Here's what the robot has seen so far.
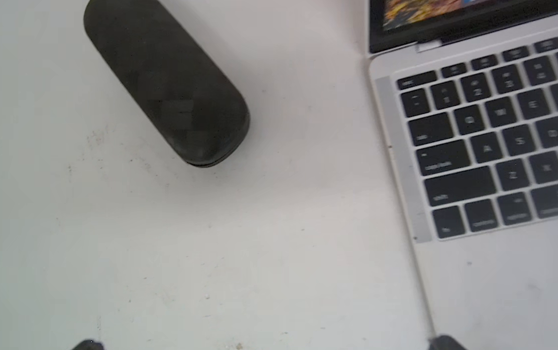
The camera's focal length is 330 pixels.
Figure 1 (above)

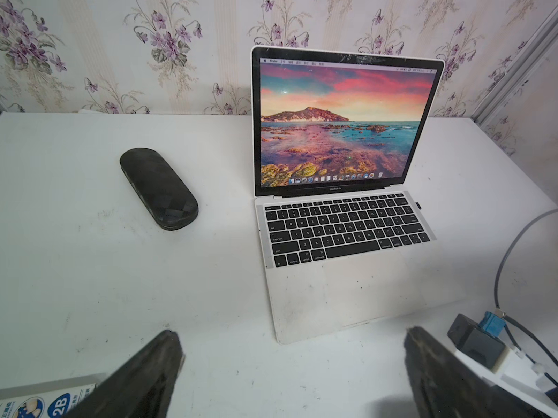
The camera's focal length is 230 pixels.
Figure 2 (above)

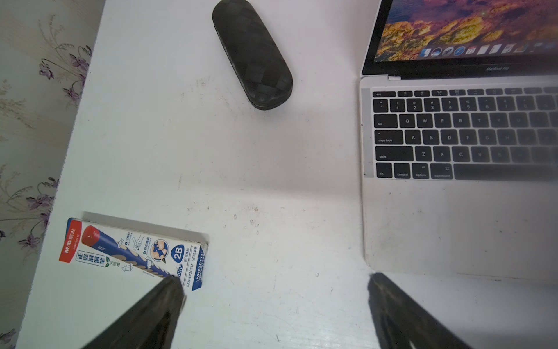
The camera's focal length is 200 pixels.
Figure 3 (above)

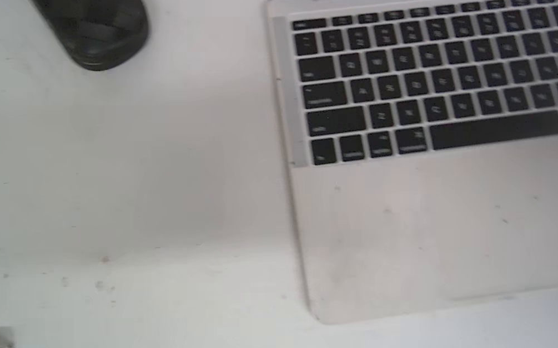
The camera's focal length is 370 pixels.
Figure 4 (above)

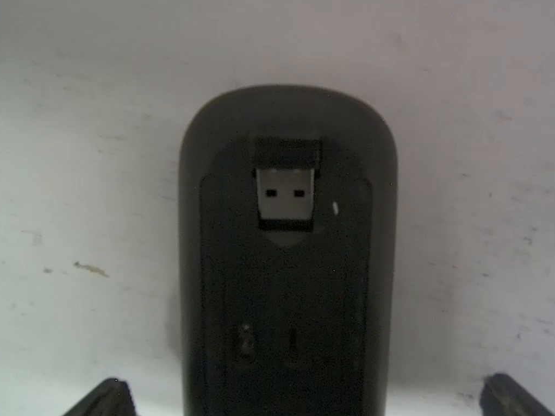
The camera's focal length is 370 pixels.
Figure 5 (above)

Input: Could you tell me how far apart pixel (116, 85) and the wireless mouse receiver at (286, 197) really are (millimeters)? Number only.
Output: 60
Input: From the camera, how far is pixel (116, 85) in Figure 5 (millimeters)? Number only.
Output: 106
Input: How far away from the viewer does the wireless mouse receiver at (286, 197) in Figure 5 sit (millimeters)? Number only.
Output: 83
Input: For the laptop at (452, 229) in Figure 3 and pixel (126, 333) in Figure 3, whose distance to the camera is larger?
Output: laptop at (452, 229) in Figure 3
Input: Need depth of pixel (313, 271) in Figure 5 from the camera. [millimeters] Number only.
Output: 86
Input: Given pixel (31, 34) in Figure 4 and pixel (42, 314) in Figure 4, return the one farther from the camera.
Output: pixel (31, 34) in Figure 4
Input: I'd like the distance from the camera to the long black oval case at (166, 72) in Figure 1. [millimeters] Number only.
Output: 227
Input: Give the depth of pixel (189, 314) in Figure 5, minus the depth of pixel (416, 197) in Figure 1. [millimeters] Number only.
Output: -125
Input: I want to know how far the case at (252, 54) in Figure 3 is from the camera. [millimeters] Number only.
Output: 241
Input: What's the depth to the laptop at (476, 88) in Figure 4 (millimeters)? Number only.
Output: 271
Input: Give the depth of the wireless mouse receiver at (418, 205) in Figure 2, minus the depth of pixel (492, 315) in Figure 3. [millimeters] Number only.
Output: 246
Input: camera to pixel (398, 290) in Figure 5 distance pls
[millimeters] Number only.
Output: 108
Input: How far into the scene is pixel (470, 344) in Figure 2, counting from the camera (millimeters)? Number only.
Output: 205
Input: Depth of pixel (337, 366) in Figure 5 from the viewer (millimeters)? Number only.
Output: 89
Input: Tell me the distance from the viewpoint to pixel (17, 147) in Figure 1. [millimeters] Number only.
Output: 282
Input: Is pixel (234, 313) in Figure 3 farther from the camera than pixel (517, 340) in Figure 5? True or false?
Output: true
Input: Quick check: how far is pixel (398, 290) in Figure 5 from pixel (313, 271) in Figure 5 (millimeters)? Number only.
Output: 36
